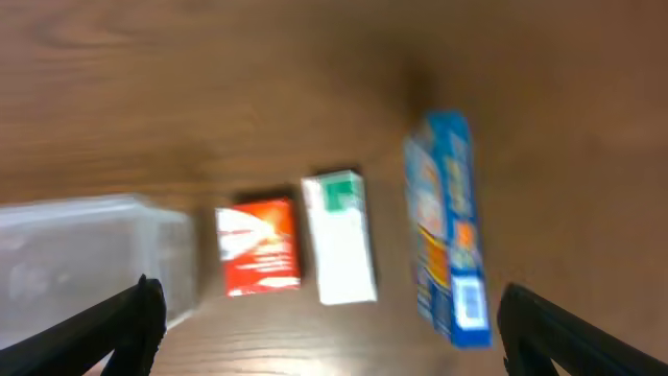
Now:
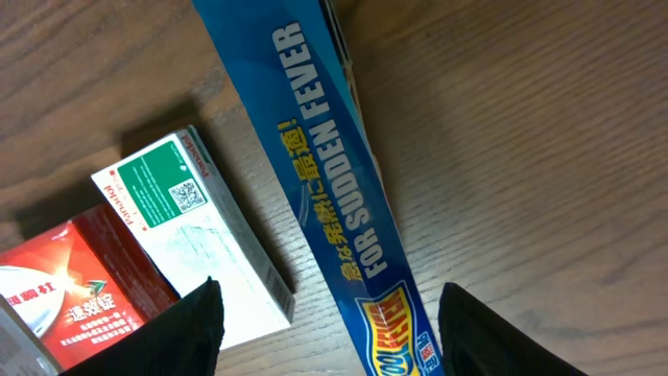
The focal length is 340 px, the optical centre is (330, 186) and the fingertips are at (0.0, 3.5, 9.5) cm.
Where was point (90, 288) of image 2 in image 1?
[279, 237]
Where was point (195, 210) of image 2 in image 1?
[350, 210]
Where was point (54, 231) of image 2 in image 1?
[278, 201]
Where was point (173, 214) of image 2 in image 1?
[338, 209]
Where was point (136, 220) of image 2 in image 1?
[315, 207]
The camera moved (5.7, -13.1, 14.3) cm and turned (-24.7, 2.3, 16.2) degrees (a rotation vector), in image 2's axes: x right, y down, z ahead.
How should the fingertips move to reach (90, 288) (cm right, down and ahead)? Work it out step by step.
In image 1: (279, 237)
Lens distortion: small
Without the rotation = (279, 237) rotated by (24.7, -2.3, -16.2) degrees = (259, 104)
Shift in y = 104 - 288 = -184 px
Pixels from centre = 104 - 186 = -82 px
Depth = (focal length * move down - pixels from centre * move ahead) / shift = (340 * (-13.1) - (-82) * 14.3) / (-184) = (-4454 - (-1172.6)) / (-184) = -3281.4 / (-184) = 17.8 cm
Right of the camera ≈ -12.8 cm
Down from the camera ≈ 5.4 cm
From the fingertips = (right, down, depth) - fingertips = (-12.8, 5.4, 17.8) - (0.0, 3.5, 9.5) = (-12.8, 1.9, 8.3) cm
Between the fingers? no
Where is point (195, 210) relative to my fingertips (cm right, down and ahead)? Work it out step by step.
In image 1: (350, 210)
Lens distortion: small
Without the rotation = (350, 210) rotated by (24.7, -2.3, -16.2) degrees = (322, 55)
Shift in y = 55 - 210 = -155 px
Pixels from centre = 55 - 186 = -131 px
Depth = (focal length * move down - pixels from centre * move ahead) / shift = (340 * (-13.1) - (-131) * 14.3) / (-155) = (-4454 - (-1873.3)) / (-155) = -2580.7 / (-155) = 16.6 cm
Right of the camera = (x - centre x) * depth / focal length = (195 - 330) * 16.6 / 340 = -6.6 cm
Down from the camera = (y - centre y) * depth / focal length = (210 - 186) * 16.6 / 340 = 1.2 cm
From the fingertips = (right, down, depth) - fingertips = (-6.6, 1.2, 16.6) - (0.0, 3.5, 9.5) = (-6.6, -2.3, 7.1) cm
Between the fingers? no
